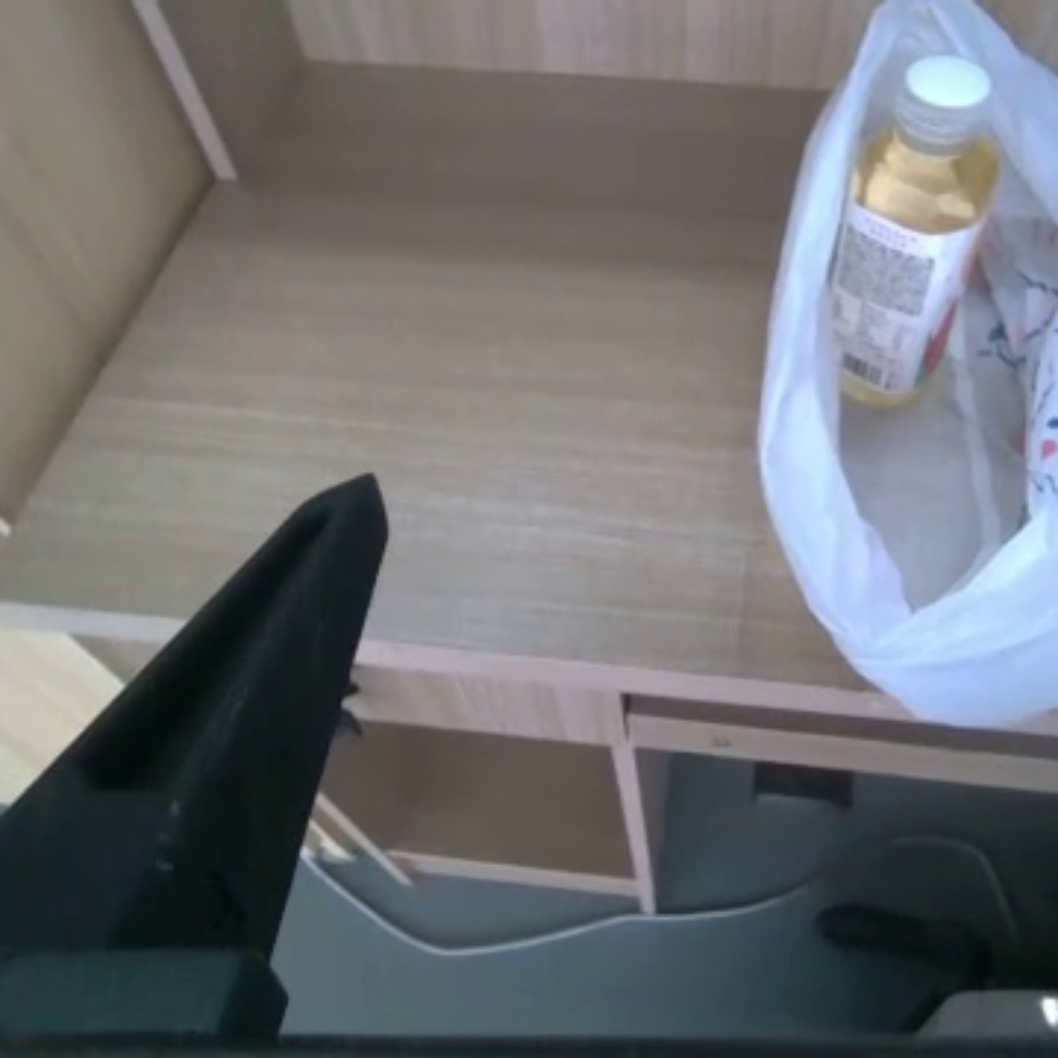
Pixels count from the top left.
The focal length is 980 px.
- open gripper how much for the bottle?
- 2.3 in
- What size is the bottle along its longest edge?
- 6.6 in
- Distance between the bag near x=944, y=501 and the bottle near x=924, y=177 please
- 6.2 in
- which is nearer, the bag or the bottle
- The bottle
